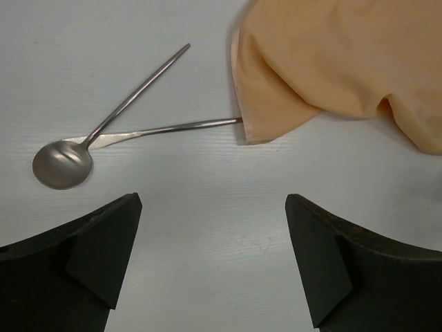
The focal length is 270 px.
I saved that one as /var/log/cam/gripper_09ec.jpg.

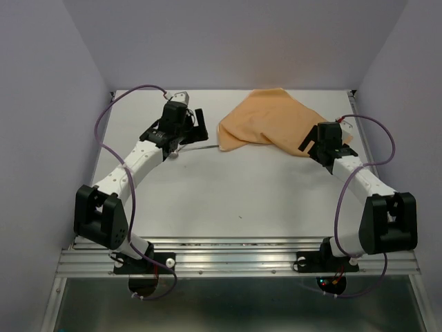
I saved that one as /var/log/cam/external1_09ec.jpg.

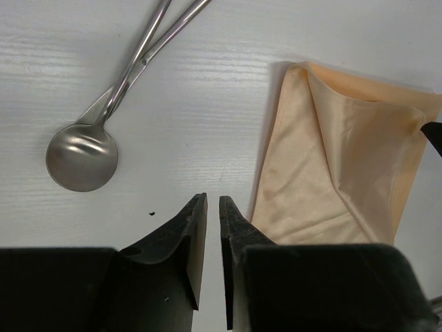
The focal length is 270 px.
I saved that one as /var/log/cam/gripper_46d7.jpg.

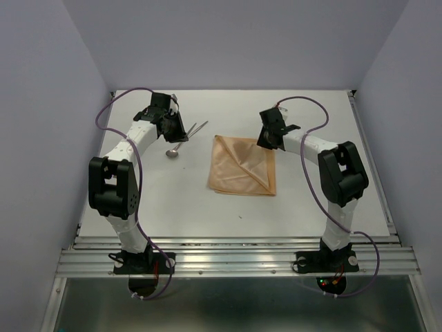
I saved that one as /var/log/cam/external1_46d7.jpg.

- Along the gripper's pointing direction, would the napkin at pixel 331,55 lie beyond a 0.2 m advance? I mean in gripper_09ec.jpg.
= yes
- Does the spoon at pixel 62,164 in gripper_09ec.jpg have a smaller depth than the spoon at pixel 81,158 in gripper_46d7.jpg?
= no
